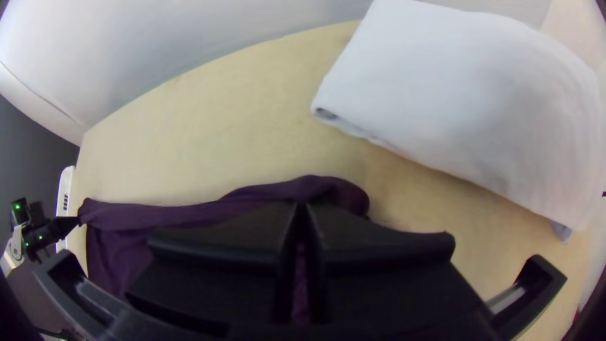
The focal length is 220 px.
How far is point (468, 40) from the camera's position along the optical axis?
0.117 m

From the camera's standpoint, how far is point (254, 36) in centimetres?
41.4

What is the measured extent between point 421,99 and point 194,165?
0.814 feet

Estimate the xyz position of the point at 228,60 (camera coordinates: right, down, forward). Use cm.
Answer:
(-11.4, -12.9, 30.0)

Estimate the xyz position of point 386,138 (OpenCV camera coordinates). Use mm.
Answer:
(58, -4, 145)

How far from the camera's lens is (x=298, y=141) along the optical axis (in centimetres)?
21.4

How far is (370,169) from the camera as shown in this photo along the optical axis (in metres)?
0.184

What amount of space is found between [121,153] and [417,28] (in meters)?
0.497

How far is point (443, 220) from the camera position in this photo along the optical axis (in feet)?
0.485

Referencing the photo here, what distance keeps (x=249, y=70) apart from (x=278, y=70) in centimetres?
4.4

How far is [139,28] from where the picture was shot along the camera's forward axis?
32.8cm

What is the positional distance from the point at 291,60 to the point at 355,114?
0.148 m

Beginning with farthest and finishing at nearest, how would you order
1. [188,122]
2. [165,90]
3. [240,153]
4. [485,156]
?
[165,90], [188,122], [240,153], [485,156]

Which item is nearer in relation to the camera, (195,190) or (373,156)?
(373,156)

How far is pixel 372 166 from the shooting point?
0.606 ft

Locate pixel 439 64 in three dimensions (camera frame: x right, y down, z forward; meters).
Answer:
(0.098, -0.058, 0.127)

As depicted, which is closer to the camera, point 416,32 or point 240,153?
point 416,32

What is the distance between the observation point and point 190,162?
246mm

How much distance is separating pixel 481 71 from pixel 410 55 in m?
0.058

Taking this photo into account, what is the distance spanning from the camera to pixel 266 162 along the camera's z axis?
0.216m

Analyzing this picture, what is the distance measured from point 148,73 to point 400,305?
66.3cm

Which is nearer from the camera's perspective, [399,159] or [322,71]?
[399,159]

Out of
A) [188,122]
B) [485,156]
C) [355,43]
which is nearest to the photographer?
[485,156]
